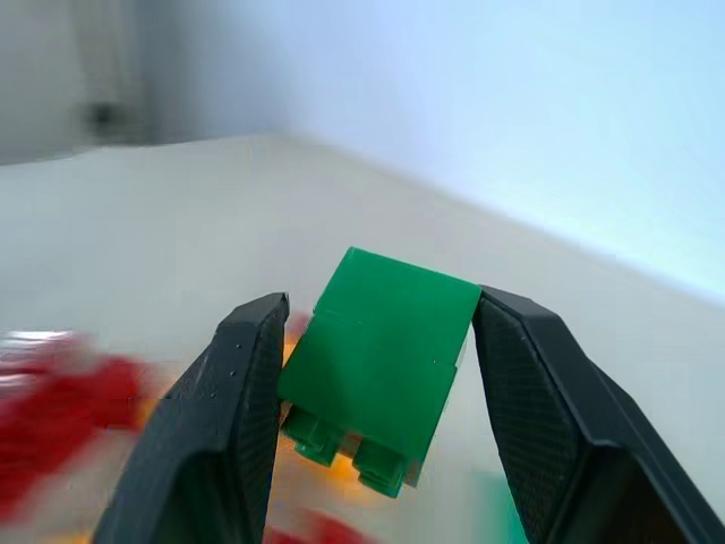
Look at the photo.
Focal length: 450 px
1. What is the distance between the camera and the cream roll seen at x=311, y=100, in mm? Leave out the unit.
Not in this picture.
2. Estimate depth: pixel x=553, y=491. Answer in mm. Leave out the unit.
63
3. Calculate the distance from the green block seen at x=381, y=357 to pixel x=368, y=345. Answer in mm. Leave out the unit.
4
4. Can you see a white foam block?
No.
